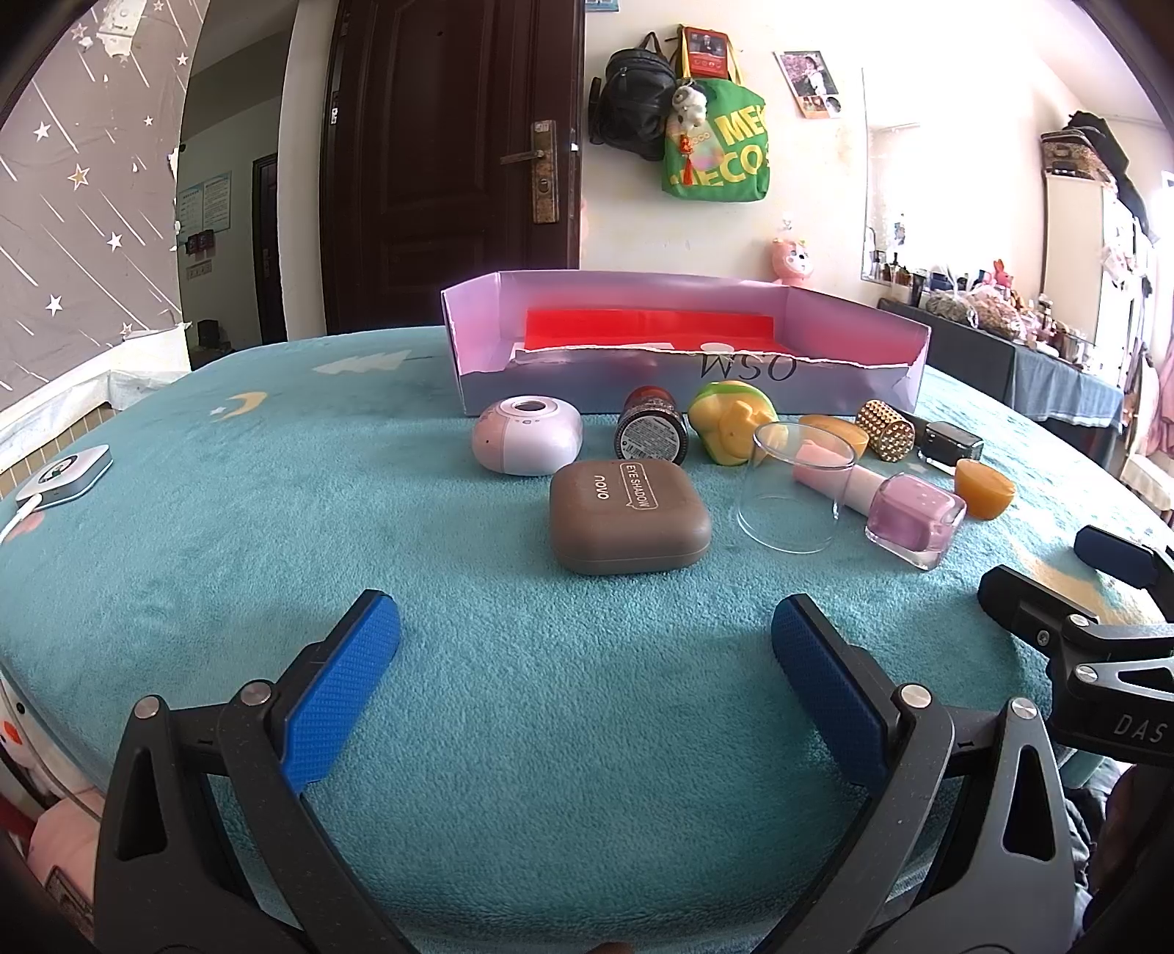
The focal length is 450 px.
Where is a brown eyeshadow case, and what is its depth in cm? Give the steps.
Position in the image: (629, 519)
Edge pixels: (549, 520), (709, 513)
Apparent span = √((709 − 549)² + (520 − 513)²) = 160 px
Actual span ≈ 4.6 cm
Depth = focal length × actual span ÷ apparent span = 450 × 4.6 ÷ 160 = 12.9 cm
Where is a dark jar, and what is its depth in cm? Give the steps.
Position in the image: (651, 428)
Edge pixels: (617, 420), (686, 427)
Apparent span = √((686 − 617)² + (427 − 420)²) = 69 px
Actual span ≈ 2.8 cm
Depth = focal length × actual span ÷ apparent span = 450 × 2.8 ÷ 69 = 18.3 cm
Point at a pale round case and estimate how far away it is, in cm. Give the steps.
Position in the image: (527, 435)
Edge pixels: (471, 432), (582, 439)
Apparent span = √((582 − 471)² + (439 − 432)²) = 111 px
Actual span ≈ 4.4 cm
Depth = focal length × actual span ÷ apparent span = 450 × 4.4 ÷ 111 = 17.8 cm
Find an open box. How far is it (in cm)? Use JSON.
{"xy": [683, 382], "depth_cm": 22.8}
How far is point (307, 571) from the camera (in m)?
0.12
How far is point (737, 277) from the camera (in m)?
1.27
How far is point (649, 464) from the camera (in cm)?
15.3
